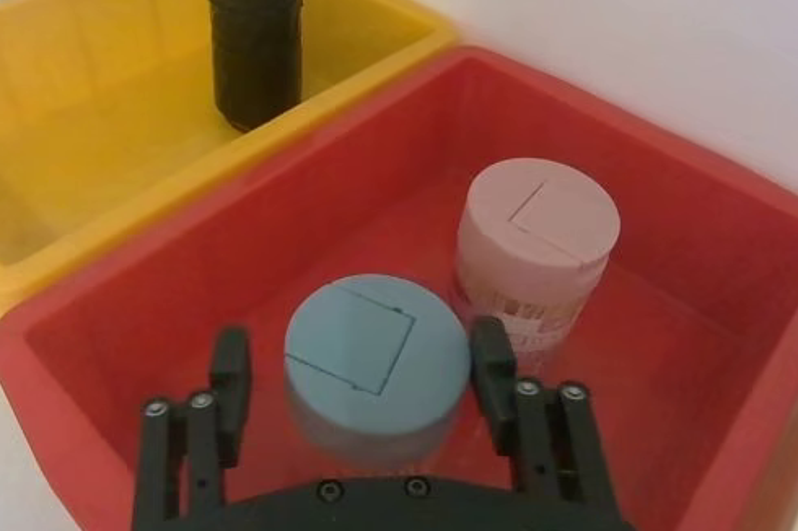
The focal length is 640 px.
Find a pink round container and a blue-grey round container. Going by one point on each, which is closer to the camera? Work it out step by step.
Pink round container: at (533, 238), depth ≈ 19.8 cm
Blue-grey round container: at (370, 364), depth ≈ 16.3 cm
Compare the depths: 16.3 < 19.8
Closer to the camera: blue-grey round container
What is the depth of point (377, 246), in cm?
29.4
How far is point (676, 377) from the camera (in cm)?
24.9
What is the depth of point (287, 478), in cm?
22.0
